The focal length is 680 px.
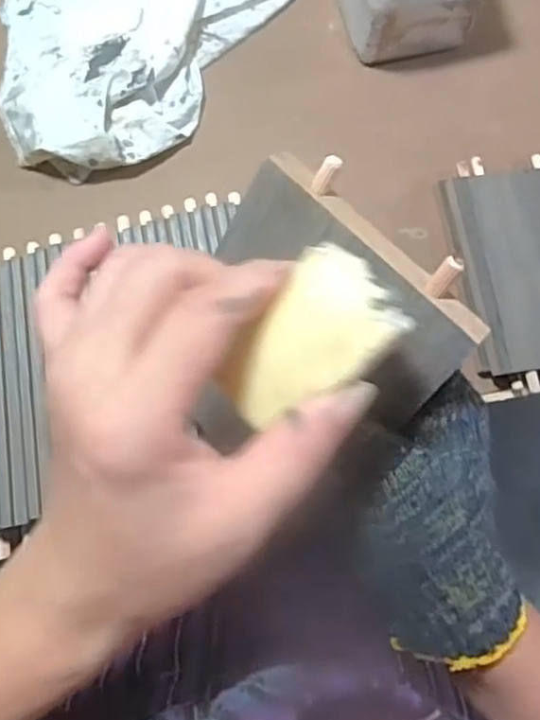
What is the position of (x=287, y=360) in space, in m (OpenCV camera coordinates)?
(0.005, -0.002, 0.230)

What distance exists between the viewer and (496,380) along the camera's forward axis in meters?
0.531

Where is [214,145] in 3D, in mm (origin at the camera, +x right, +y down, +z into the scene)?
(-49, -191, 568)

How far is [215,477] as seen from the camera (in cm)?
21.9

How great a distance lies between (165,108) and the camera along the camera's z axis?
54.3 centimetres

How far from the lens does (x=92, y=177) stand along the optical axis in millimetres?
548

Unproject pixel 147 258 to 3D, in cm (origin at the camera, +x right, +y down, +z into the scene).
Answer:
(-4.1, -3.6, 22.5)

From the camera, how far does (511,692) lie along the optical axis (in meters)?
0.312

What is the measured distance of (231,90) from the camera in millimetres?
566

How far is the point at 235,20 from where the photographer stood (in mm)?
558

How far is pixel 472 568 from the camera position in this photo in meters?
0.297

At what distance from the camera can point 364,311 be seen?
21.7 cm
